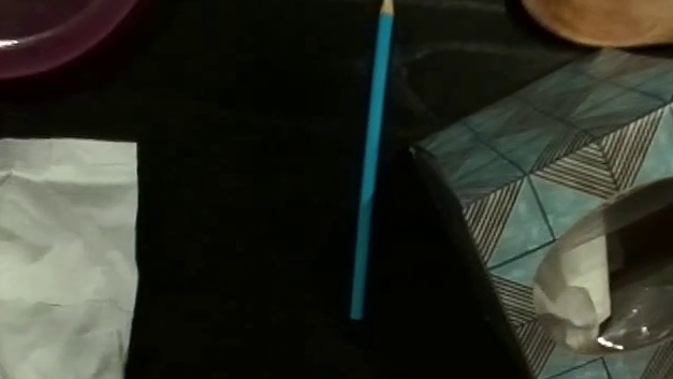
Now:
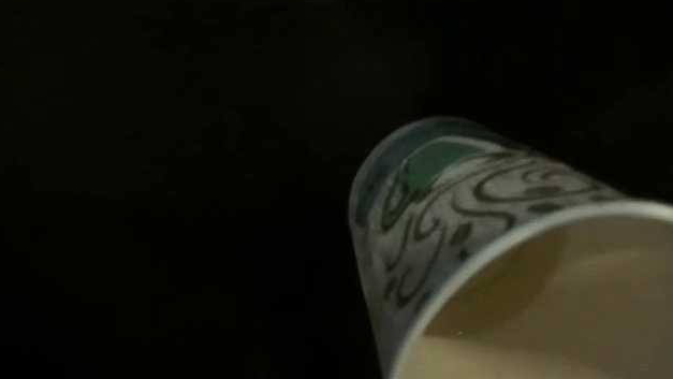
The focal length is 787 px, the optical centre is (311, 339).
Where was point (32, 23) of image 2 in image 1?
[185, 327]
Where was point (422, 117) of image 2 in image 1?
out of view
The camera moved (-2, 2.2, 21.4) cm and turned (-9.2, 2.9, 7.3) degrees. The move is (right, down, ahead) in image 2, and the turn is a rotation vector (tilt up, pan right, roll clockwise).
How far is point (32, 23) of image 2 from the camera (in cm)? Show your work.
Match in image 1: (185, 327)
Lens distortion: small
With the camera's turn undone = (185, 327) rotated by (9.2, -2.9, -7.3) degrees = (133, 218)
Disparity in y = 218 - 23 = 195 px
Pixels from centre = 218 - 339 = -121 px
Depth = (focal length * move down - pixels from centre * move ahead) / disparity = (787 * 2.2 - (-121) * 21.4) / 195 = (1731.4 - (-2589.4)) / 195 = 4320.8 / 195 = 22.2 cm
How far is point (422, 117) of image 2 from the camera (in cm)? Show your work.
Match in image 1: out of view, so can't triangulate
Estimated depth ≈ 25.4 cm
